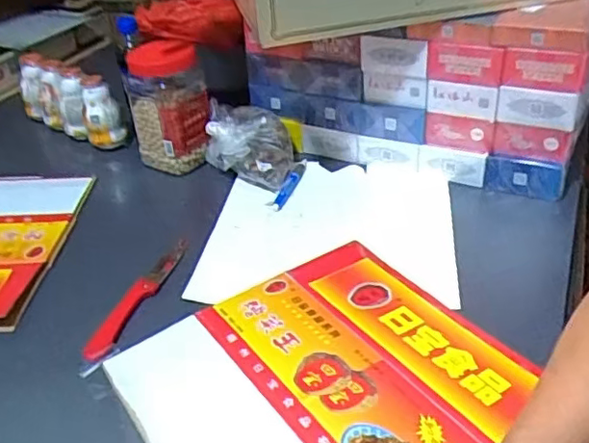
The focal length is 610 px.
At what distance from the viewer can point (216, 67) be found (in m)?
1.052

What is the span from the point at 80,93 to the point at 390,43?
0.487 meters

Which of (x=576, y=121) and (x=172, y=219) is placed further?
(x=172, y=219)

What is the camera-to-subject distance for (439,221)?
0.884m

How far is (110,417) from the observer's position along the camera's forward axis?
53.1 centimetres

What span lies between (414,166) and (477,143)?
0.092 metres

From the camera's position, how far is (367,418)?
499 millimetres

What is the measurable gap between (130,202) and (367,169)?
1.157 feet

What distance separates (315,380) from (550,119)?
0.436 m

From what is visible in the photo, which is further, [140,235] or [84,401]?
[140,235]

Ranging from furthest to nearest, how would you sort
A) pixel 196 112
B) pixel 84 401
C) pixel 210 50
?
pixel 210 50 > pixel 196 112 > pixel 84 401

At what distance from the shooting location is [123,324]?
2.068ft

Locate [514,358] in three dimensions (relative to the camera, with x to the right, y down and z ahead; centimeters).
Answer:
(20.2, 12.6, 55.9)

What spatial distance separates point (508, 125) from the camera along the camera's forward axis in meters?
0.762

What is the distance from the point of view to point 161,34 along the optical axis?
1027 millimetres

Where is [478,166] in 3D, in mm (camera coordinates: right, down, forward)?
(243, -73, 803)

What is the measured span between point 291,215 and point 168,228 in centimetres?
19.0

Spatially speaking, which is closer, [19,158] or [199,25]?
[199,25]

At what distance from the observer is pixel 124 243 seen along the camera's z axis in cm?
81.5

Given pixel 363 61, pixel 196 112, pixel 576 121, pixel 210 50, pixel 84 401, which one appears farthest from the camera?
pixel 210 50

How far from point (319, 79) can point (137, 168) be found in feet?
1.030

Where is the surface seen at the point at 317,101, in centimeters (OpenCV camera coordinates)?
(3.3, -17.4, 88.3)

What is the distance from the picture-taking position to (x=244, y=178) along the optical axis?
2.838 ft
